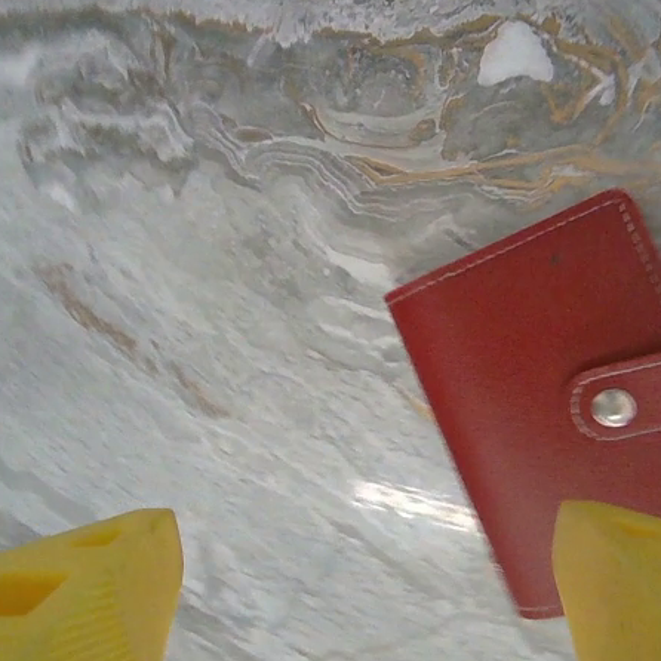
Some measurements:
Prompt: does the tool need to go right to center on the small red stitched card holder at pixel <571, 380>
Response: yep

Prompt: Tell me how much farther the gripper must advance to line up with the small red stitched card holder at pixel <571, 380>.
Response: The axial distance from the jaws to the small red stitched card holder at pixel <571, 380> is 6.4 cm.

